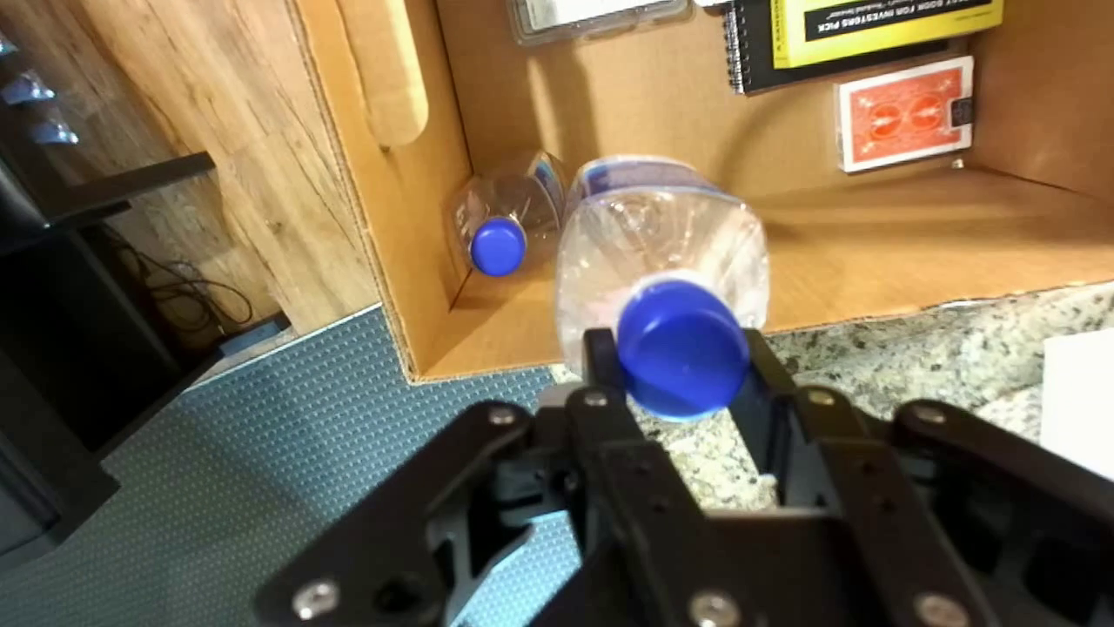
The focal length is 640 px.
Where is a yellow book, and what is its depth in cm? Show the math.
Location: (825, 29)
Opposite edges: (773, 34), (965, 34)
Size in the image = 965 - 773 = 192 px
Physical size: about 12.5 cm
Distance from the camera = focal length * physical size / size in the image = 640 * 12.5 / 192 = 41.7 cm
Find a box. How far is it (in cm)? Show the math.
Location: (902, 110)
Opposite edges: (897, 71), (916, 159)
Size in the image = sqrt((916 - 897)^2 + (159 - 71)^2) = 90 px
Physical size: about 6.7 cm
Distance from the camera = focal length * physical size / size in the image = 640 * 6.7 / 90 = 47.6 cm
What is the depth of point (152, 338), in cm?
144.0
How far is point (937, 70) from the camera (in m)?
0.459
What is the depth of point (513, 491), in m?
0.117
